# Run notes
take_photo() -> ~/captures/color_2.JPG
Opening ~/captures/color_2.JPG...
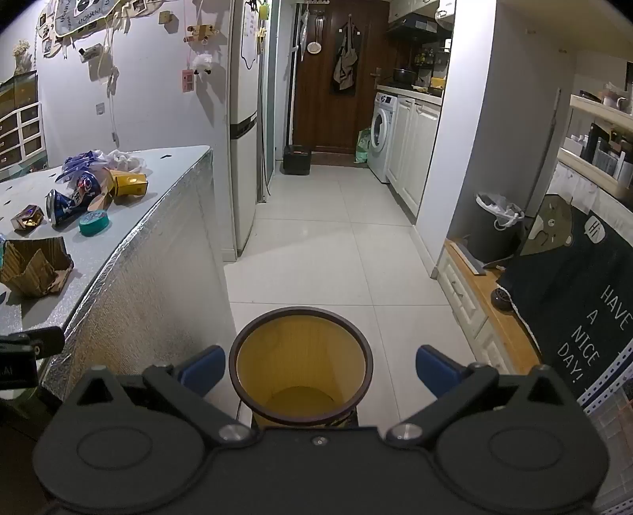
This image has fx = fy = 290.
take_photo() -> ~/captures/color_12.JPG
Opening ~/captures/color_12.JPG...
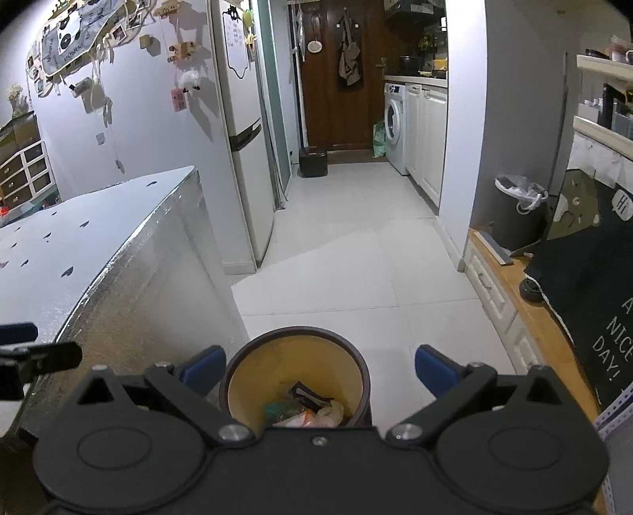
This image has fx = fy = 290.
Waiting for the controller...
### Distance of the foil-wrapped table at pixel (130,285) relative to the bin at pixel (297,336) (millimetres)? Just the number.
314

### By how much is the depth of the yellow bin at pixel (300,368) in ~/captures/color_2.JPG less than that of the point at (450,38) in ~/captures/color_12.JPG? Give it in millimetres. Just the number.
334

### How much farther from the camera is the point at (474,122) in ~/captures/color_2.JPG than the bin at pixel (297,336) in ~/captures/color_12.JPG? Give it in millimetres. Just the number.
512

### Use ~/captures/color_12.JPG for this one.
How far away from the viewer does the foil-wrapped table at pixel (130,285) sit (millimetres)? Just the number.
380

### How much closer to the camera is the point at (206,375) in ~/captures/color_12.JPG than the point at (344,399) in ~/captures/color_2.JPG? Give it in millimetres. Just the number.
536

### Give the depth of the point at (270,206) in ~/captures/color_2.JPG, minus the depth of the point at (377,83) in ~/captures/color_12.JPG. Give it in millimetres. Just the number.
-545

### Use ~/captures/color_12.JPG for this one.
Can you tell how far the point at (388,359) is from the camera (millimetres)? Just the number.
1067

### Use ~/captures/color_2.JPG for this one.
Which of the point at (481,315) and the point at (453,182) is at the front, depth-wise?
point at (481,315)

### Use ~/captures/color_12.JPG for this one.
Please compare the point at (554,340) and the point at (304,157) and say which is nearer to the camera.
point at (554,340)

